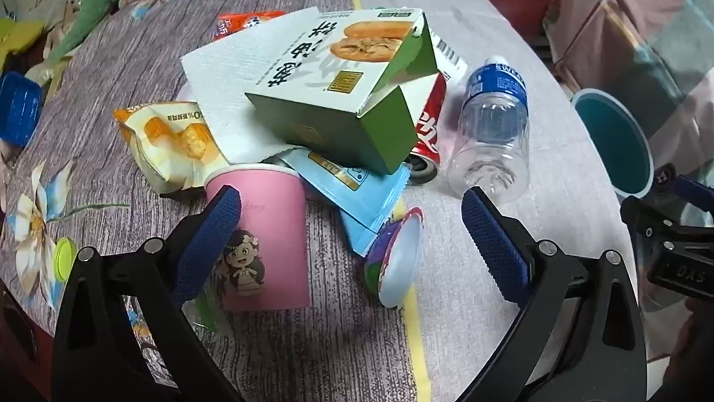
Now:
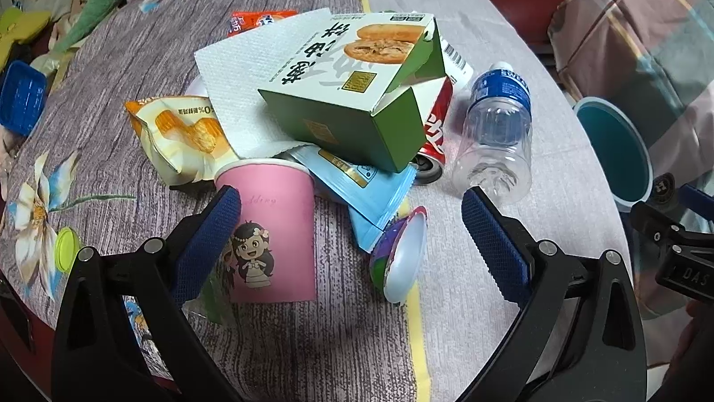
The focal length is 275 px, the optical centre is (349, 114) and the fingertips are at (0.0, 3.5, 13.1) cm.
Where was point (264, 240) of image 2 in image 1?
[254, 248]
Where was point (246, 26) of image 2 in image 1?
[232, 28]
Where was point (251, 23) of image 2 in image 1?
[238, 25]
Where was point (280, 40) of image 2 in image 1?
[266, 41]
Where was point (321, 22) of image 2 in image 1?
[308, 21]
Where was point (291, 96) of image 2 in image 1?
[277, 99]
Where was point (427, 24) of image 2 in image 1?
[416, 19]
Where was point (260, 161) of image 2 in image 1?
[248, 166]
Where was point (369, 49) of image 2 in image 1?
[356, 47]
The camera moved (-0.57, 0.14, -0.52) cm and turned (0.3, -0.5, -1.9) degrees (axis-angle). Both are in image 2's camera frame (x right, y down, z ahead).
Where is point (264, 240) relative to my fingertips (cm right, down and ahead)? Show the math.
Match in image 1: (254, 248)
Lens distortion: too large to triangulate
Estimated depth ≈ 13.3 cm
Right of the camera ≈ -4.7 cm
Down from the camera ≈ 6.9 cm
From the fingertips = (right, down, depth) − fingertips = (-4.7, 6.9, 13.3) − (0.0, 3.5, 13.1) = (-4.7, 3.4, 0.2) cm
Between the fingers? no
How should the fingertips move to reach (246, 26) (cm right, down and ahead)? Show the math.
Match in image 1: (232, 28)
Lens distortion: too large to triangulate
Estimated depth ≈ 21.9 cm
Right of the camera ≈ -9.0 cm
Down from the camera ≈ -7.7 cm
From the fingertips = (right, down, depth) − fingertips = (-9.0, -7.7, 21.9) − (0.0, 3.5, 13.1) = (-9.0, -11.2, 8.8) cm
Between the fingers? no
